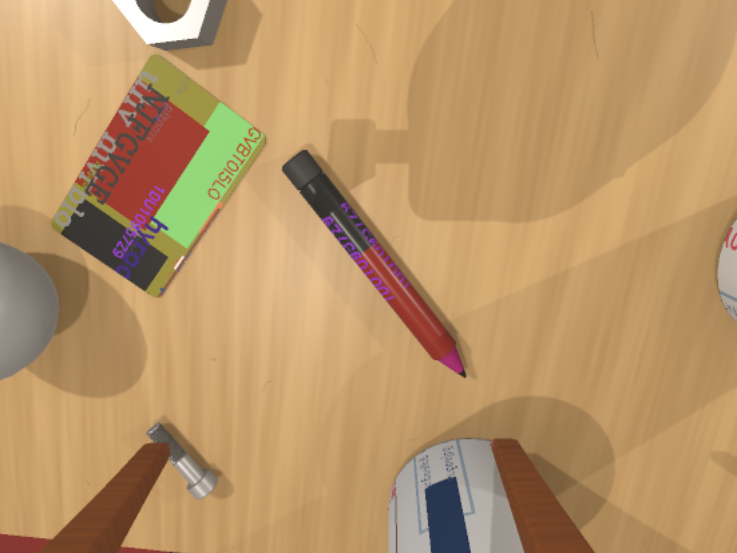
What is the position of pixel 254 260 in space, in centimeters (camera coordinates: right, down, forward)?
(-4.8, -0.7, 22.8)

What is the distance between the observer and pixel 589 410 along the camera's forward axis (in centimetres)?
24.1

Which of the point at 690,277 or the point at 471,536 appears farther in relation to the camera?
the point at 690,277

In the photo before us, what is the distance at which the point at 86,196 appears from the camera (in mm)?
222

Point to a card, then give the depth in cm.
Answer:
(157, 177), 21.9 cm

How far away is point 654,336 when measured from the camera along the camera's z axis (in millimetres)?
231

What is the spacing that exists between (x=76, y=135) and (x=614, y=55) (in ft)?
0.70

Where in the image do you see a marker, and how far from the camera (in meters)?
(372,259), 0.213 meters

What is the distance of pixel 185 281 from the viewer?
23.2cm

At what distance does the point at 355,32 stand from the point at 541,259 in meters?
0.12

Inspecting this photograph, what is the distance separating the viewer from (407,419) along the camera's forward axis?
0.25 m

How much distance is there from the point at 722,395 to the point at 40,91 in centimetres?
31.7

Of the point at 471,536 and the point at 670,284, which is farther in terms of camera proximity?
the point at 670,284

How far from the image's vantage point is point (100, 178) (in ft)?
0.72

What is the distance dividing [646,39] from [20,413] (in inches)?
12.33

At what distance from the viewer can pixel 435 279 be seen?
22.7cm

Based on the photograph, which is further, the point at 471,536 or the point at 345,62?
the point at 345,62

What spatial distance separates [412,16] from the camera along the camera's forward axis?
0.20 meters

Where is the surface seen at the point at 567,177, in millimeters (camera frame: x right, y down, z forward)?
(81, -40, 214)

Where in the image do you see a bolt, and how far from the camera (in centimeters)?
(185, 463), 24.5 centimeters
